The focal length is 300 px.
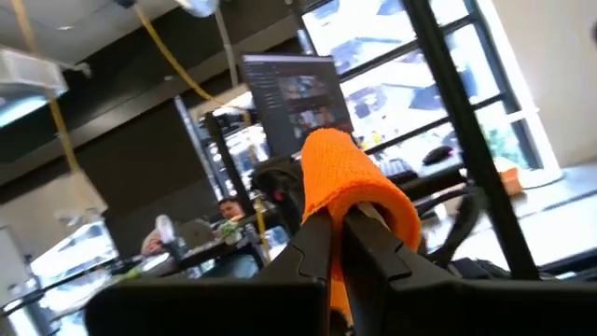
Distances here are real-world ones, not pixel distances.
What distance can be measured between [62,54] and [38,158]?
1276 mm

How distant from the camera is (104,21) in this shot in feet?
10.67

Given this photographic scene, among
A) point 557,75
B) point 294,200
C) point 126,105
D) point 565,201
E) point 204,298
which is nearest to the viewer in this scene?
point 204,298

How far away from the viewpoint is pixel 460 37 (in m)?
3.19

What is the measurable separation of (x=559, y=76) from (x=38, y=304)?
6.25 m

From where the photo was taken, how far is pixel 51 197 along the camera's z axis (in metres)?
3.70

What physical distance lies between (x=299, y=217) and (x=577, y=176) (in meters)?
3.27

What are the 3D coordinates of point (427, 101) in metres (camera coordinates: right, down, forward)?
(1.393, -0.770, 3.310)

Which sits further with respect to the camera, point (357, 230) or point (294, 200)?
point (294, 200)

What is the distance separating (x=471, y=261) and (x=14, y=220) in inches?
197.87

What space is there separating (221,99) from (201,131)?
44.4 cm

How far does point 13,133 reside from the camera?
359.1 cm

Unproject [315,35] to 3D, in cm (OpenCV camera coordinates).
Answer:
(16.1, -150.6, 332.5)

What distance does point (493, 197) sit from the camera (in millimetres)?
521

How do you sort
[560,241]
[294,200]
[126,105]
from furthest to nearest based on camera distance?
1. [126,105]
2. [560,241]
3. [294,200]

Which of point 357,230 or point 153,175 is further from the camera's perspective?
point 153,175

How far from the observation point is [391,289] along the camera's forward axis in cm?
5.6

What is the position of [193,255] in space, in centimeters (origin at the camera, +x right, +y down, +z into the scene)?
(-73.3, 57.2, 204.8)

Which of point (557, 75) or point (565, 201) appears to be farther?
point (557, 75)

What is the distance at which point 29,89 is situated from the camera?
3.05m

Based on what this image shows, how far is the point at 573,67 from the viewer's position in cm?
279.5

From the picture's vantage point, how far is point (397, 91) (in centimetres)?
334.3

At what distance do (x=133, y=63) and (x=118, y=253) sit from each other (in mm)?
2310
